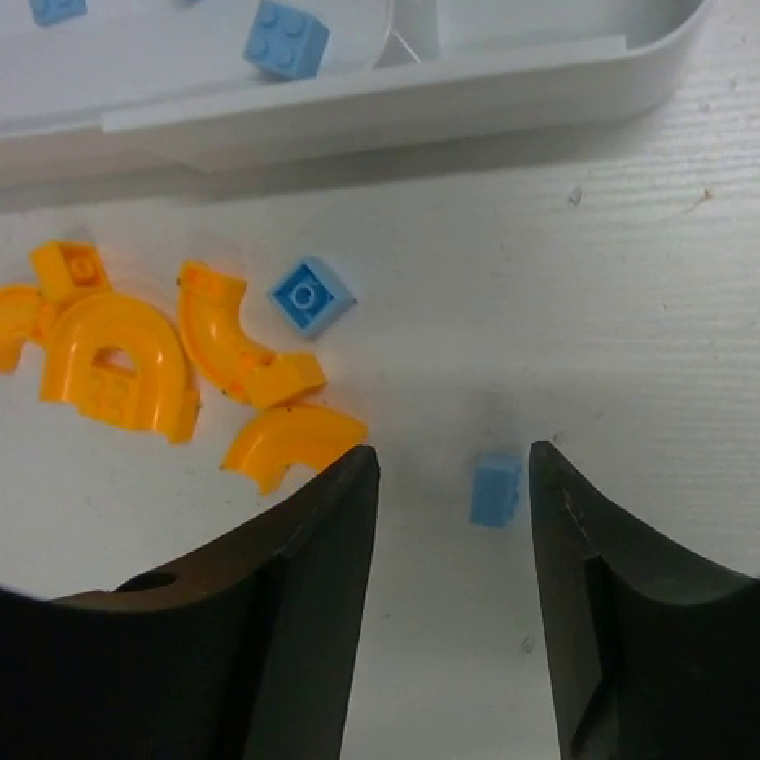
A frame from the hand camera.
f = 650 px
To keep a tool well away from the orange curved lego @ x=148, y=394, on which side of the blue brick @ x=288, y=36 should it wait, left or right in the image? -> right
If the orange curved lego @ x=148, y=394 were pushed sideways until it fit snugly against the blue brick @ x=288, y=36, which way would it travel in the photo, left or right? -> right
If the blue brick @ x=288, y=36 were tagged 'large' and the orange curved lego @ x=148, y=394 tagged 'small', would the tags be wrong? -> yes
To drag a selection box from the center of the blue brick @ x=288, y=36 to the center of the orange curved lego @ x=148, y=394 in top-origin pixel coordinates, would the y displacement be positive or negative? -> positive
Which of the orange curved lego @ x=148, y=394 or the blue brick @ x=288, y=36 would leave more free room in a box after being packed? -> the blue brick
